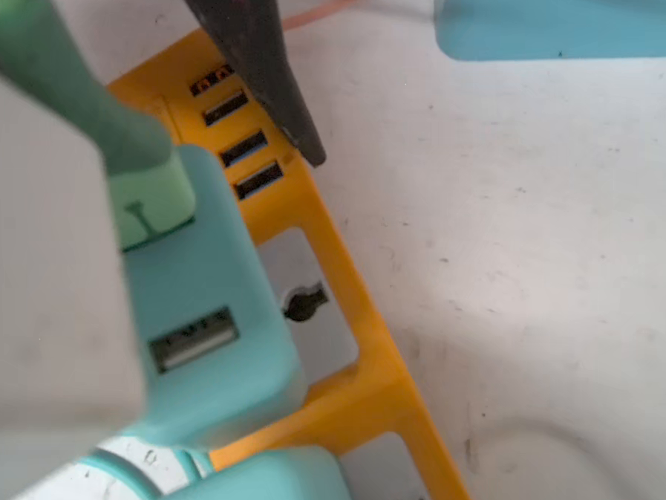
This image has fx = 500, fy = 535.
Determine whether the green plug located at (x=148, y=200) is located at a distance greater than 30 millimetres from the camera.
yes
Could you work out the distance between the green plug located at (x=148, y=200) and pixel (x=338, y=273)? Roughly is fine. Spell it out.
fifty-one millimetres
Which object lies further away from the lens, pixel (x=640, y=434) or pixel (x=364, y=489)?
pixel (x=640, y=434)
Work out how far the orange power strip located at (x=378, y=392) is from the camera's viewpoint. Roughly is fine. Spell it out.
one hundred two millimetres
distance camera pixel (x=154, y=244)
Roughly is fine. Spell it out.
seventy-six millimetres
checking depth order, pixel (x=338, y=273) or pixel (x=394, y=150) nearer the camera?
pixel (x=338, y=273)
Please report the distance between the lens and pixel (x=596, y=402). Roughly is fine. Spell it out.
one hundred thirty-nine millimetres
